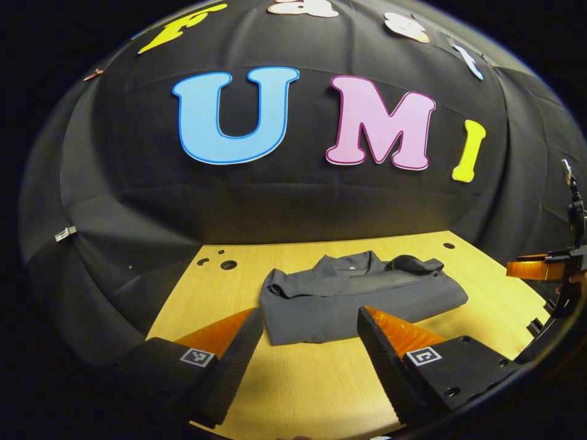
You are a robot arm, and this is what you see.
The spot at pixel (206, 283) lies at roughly 47 cm from the camera.
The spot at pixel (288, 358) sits 26 cm from the camera.
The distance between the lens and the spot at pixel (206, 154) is 46 cm.
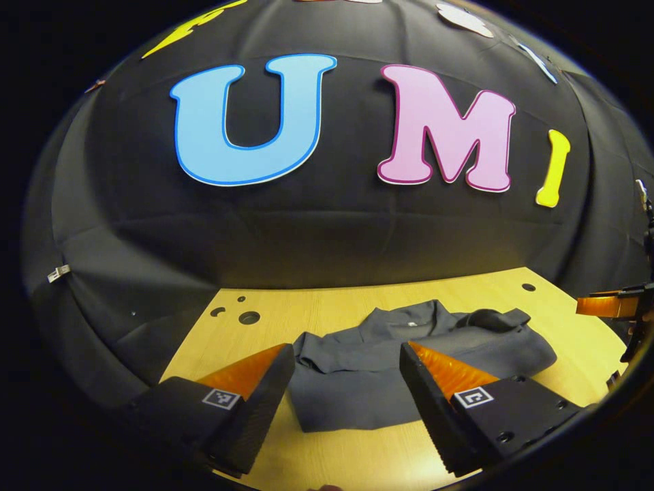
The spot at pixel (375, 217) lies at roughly 45 cm from the camera.
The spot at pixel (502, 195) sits 41 cm from the camera.
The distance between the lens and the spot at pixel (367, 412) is 21 cm.
